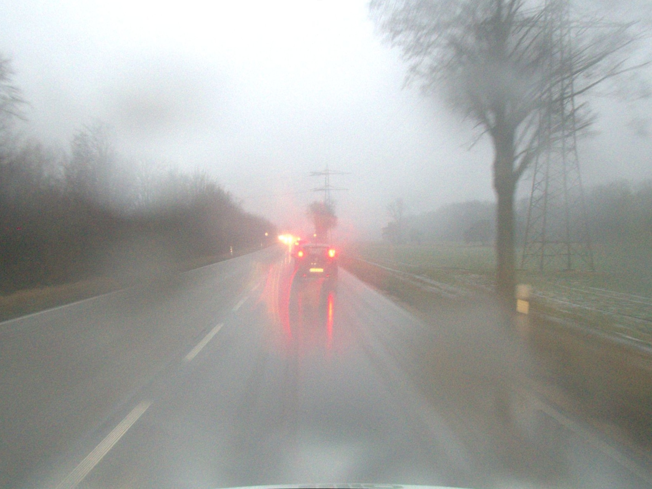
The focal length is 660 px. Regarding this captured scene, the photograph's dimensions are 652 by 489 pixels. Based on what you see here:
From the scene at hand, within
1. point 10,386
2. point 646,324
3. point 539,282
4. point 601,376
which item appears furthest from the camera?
point 646,324

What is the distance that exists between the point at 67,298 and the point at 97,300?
941 millimetres

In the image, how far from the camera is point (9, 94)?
2853 cm

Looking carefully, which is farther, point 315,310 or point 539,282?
point 315,310

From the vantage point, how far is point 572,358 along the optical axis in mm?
8594

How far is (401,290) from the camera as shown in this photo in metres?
21.0

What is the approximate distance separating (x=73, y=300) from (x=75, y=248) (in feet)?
43.7

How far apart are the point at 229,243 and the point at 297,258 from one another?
36.8 meters

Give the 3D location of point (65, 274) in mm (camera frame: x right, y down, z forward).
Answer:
(-11090, 1240, 27919)

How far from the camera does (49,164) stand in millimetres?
29622

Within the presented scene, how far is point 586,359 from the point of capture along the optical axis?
831cm

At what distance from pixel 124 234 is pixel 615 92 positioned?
2691 centimetres

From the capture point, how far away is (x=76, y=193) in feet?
116

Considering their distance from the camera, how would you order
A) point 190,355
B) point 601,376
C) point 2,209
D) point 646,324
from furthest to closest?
point 646,324
point 2,209
point 190,355
point 601,376

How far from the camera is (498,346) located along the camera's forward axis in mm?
9820

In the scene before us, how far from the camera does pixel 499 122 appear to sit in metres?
17.2

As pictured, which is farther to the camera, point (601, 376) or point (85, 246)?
point (85, 246)

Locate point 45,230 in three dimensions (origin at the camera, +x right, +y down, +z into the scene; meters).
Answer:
(-11.14, -0.52, 25.97)

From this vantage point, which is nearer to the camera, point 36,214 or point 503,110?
point 503,110

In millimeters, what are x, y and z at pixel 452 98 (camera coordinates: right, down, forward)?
(3374, -3713, 17546)

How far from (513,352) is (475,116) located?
927 centimetres

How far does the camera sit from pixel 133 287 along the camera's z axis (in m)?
20.7

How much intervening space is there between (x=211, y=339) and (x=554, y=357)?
507cm
